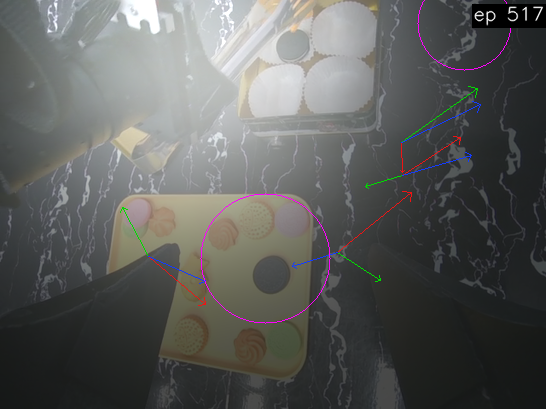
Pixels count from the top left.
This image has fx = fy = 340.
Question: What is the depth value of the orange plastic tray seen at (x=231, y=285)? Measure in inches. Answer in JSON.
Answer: {"estimate_in": 17.2}

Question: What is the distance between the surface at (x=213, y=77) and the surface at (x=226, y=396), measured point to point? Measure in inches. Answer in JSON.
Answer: {"estimate_in": 14.7}

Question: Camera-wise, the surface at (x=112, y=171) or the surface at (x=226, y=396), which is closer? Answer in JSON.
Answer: {"estimate": "surface at (x=226, y=396)"}

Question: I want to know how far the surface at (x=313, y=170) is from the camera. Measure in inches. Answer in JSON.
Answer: {"estimate_in": 17.0}

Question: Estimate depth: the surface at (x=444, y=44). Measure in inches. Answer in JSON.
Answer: {"estimate_in": 15.9}

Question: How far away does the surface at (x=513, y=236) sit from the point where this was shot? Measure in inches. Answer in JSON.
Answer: {"estimate_in": 13.7}

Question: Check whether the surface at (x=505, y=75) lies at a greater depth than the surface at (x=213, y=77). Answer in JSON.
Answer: {"estimate": true}

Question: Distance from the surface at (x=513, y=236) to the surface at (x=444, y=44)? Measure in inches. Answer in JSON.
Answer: {"estimate_in": 9.5}

